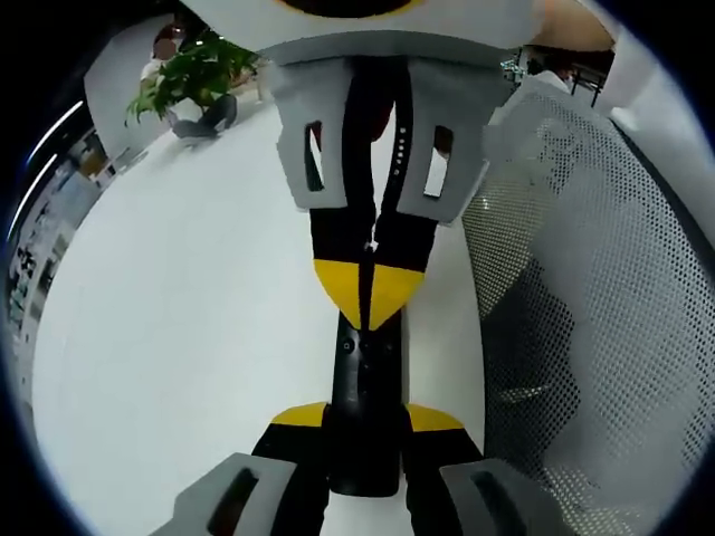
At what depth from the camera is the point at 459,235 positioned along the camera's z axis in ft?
0.65

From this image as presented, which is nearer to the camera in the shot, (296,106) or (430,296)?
(296,106)

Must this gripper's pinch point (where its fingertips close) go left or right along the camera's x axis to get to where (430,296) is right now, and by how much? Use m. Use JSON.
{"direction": "right", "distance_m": 0.047}

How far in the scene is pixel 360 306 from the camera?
0.12 meters

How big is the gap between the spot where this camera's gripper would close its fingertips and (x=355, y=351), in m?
0.02

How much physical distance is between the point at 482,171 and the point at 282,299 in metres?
0.15

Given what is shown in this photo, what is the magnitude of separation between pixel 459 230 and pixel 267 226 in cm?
18.0

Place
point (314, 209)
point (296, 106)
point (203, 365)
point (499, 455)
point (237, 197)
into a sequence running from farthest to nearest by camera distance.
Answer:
1. point (237, 197)
2. point (203, 365)
3. point (499, 455)
4. point (314, 209)
5. point (296, 106)

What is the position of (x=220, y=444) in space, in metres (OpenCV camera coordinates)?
(-0.103, 0.109, 0.111)

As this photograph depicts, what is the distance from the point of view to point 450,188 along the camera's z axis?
7.8cm

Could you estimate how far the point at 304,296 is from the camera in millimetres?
170

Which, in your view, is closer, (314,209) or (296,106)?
(296,106)

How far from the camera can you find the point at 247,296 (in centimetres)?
16.9

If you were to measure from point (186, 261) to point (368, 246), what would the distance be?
0.20 m

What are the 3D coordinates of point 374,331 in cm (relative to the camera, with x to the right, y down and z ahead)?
(0.3, 2.7, 14.5)

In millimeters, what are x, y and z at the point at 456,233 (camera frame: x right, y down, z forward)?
(78, -47, 198)

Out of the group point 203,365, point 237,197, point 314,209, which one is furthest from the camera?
point 237,197

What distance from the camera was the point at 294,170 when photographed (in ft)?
0.27

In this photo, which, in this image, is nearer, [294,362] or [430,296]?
[294,362]

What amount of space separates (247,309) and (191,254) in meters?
0.11

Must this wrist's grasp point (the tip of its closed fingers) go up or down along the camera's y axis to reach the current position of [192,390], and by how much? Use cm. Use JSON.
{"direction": "down", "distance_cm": 2.8}

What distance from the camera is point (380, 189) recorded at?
0.23 meters

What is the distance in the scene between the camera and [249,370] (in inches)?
5.54

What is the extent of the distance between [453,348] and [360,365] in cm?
6.3

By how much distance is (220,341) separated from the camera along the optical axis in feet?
0.49

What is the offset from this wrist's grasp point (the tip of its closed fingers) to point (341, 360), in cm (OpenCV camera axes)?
(-1.5, -0.6, 1.5)

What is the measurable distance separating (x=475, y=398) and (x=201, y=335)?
207mm
